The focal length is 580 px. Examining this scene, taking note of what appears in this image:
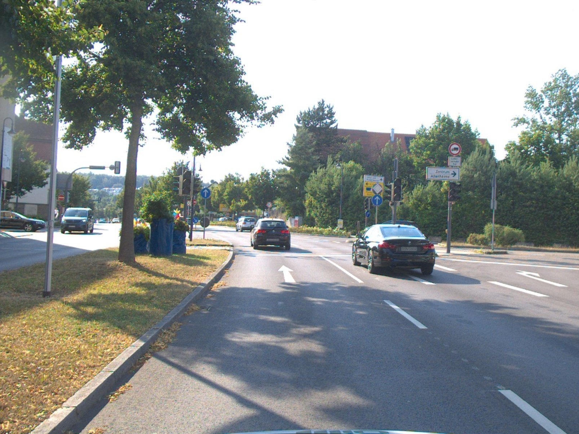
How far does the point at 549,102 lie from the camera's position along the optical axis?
65.9 m

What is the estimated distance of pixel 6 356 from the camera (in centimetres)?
587

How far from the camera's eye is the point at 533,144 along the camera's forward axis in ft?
211

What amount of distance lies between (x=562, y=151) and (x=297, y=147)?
3060 centimetres

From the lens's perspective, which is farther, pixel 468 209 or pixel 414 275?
pixel 468 209

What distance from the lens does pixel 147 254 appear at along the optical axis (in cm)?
1995

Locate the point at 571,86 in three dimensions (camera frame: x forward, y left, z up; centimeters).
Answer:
(6780, -3330, 1466)

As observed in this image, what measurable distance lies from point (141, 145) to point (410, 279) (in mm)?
7997

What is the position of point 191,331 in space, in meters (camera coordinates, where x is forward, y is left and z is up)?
(7.94, 1.32, -1.47)

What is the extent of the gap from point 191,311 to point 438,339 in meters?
4.00

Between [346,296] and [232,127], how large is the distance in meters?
7.30

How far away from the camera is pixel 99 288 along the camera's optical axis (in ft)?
37.8

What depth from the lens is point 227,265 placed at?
1790 centimetres

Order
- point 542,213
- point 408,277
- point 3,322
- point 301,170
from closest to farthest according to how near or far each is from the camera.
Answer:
point 3,322 → point 408,277 → point 542,213 → point 301,170

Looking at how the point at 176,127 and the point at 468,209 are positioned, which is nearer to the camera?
the point at 176,127

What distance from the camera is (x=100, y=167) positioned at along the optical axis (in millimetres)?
64752

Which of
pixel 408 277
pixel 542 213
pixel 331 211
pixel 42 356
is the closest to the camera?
pixel 42 356

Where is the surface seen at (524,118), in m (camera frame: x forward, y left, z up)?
(69.06, -28.17, 11.28)

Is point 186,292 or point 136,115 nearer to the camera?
point 186,292

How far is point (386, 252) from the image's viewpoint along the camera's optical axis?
15664mm

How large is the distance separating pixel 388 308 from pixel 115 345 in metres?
4.98

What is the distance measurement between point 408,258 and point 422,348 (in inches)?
350

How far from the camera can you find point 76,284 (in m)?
12.0
